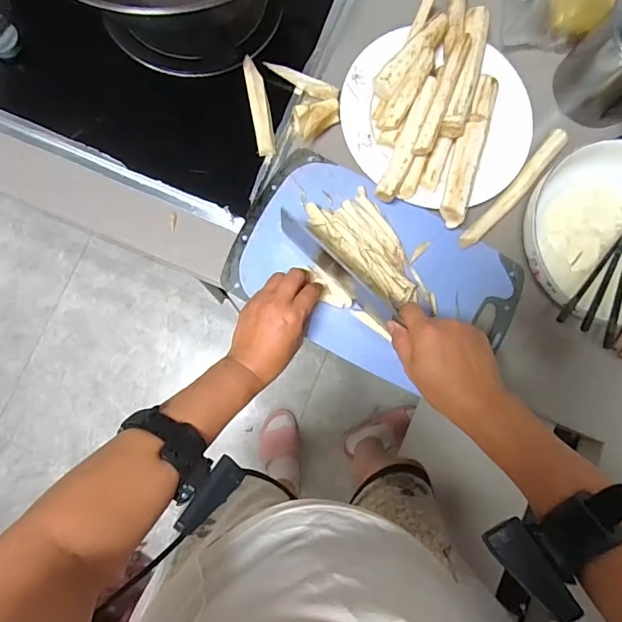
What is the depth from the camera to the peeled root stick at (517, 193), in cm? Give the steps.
Opposite edges: (566, 131), (465, 247)
Actual span across the line of sight ≈ 19.7 cm
Apparent span = sqrt((566 - 465)^2 + (247 - 131)^2) = 154 px
Focal length ≈ 430 px
Depth = focal length * actual span / apparent span = 430 * 19.7 / 154 = 55.0 cm
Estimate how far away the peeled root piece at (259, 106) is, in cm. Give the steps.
Opposite edges: (250, 57), (269, 157)
Actual span across the line of sight ≈ 12.6 cm
Apparent span = sqrt((269 - 250)^2 + (157 - 57)^2) = 102 px
Depth = focal length * actual span / apparent span = 430 * 12.6 / 102 = 53.1 cm
